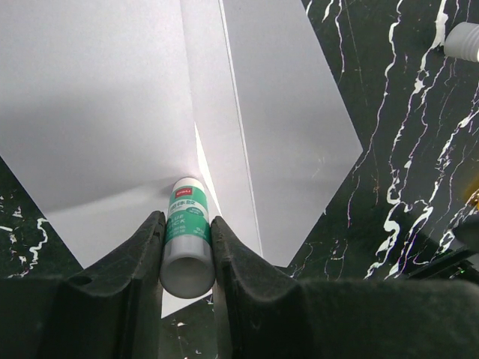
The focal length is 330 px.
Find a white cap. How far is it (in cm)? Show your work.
Location: (473, 44)
Edge pixels: (472, 61), (477, 24)
Span in pixels = √((477 − 472)² + (61 − 24)²) = 37 px
Actual span ≈ 2.1 cm
Distance from the camera = focal length × actual span / span in pixels = 330 × 2.1 / 37 = 18.7 cm
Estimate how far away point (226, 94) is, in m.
0.16
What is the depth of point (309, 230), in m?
0.25
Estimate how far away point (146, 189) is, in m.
0.17
